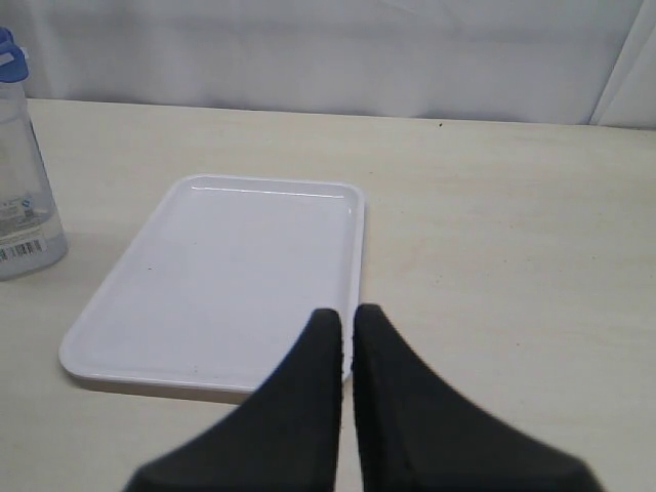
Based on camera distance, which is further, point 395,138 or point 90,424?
point 395,138

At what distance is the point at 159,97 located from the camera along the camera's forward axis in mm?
772

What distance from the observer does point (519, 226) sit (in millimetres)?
509

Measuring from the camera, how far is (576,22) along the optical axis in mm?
647

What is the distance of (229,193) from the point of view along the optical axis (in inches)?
21.36

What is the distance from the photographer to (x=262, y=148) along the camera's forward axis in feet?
2.11

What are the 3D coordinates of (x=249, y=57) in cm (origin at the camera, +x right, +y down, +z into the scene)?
(-11.0, -23.9, 72.0)

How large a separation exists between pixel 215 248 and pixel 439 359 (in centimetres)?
22.1

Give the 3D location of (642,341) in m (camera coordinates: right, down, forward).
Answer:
(0.238, 0.087, 0.385)

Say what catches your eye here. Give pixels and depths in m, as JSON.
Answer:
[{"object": "container", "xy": [22, 195], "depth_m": 0.398}]

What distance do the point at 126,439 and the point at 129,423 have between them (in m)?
0.01

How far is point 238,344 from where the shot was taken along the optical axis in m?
0.37

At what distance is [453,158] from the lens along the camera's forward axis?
63.1 centimetres

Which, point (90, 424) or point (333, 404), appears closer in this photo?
point (333, 404)

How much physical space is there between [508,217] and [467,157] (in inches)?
5.45

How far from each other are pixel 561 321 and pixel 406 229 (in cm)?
16.0

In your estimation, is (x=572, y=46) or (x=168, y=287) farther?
(x=572, y=46)

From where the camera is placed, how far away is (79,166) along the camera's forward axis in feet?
1.94
